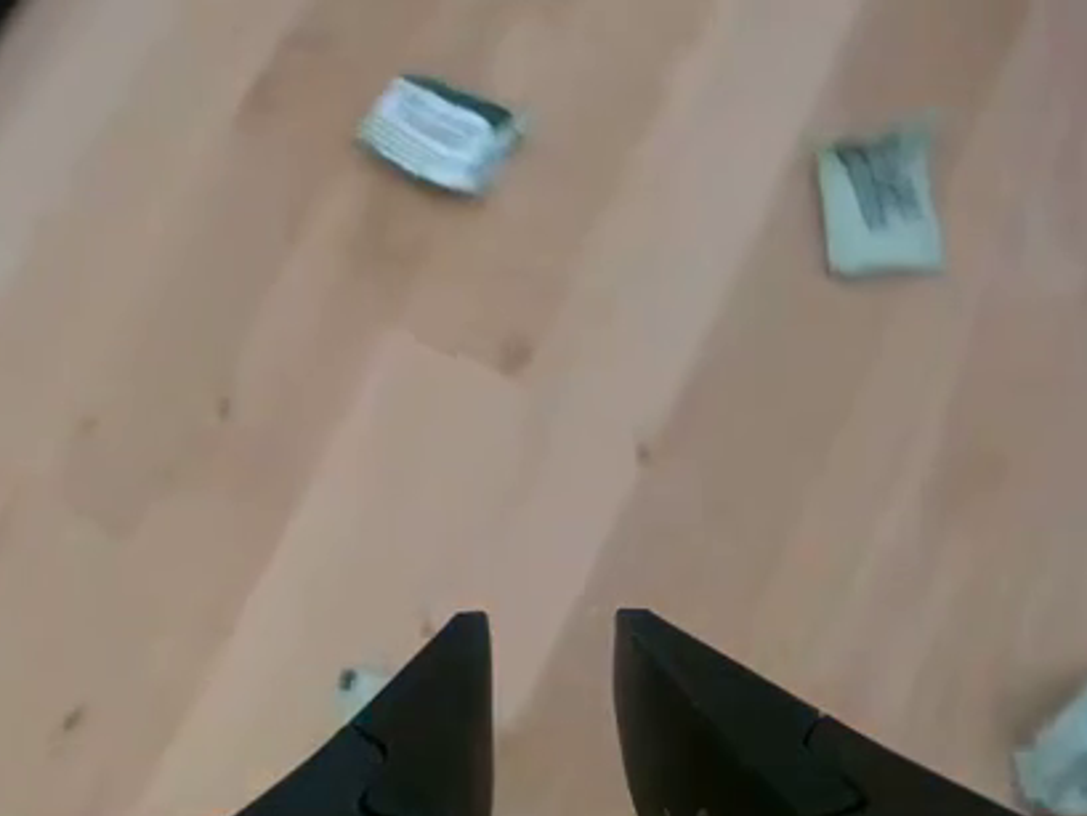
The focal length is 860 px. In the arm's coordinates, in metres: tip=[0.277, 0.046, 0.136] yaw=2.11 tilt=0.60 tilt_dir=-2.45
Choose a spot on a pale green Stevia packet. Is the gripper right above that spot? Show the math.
Pale green Stevia packet: at (873, 171)
Spot straight below the gripper: (555, 673)
Error right in the picture ≈ 0.108 m
Error up in the picture ≈ 0.158 m
Picture right, in the arm's axes = (cos(yaw), sin(yaw)) = (cos(2.11), sin(2.11)) = (-0.513, 0.858)
Picture up, in the arm's axes = (-sin(yaw), cos(yaw)) = (-0.858, -0.513)
Move = error right × picture right + error up × picture up = 0.108 × (-0.513, 0.858) + 0.158 × (-0.858, -0.513) = (-0.191, 0.012) m
Goal = tip + move = (0.277, 0.046) + (-0.191, 0.012) = (0.086, 0.058) m
Distance to move = √((-0.191)² + 0.012²) = 0.191 m
Lined up (within 0.02 m)? 0.191 ≥ 0.02, so no
